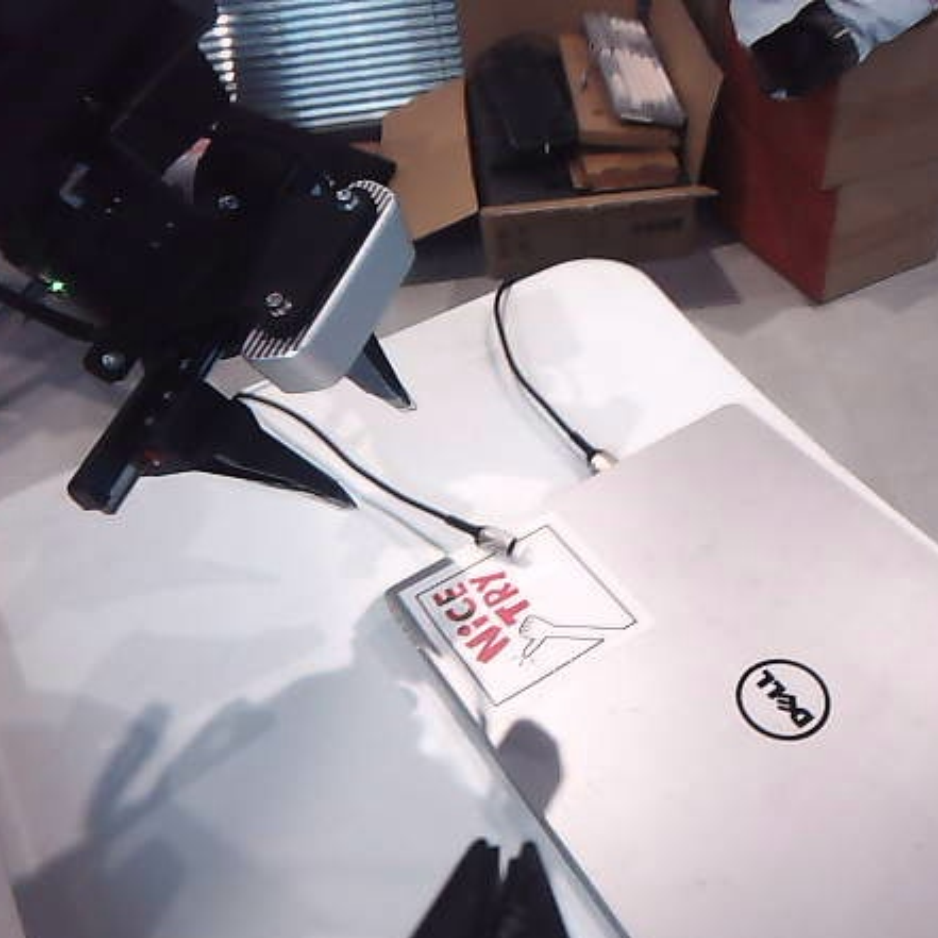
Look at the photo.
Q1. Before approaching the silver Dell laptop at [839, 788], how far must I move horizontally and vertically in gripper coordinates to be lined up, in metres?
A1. Move the gripper 0.101 m right and 0.220 m down.

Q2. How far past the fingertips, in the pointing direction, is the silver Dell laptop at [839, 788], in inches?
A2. Still 8.5 in.

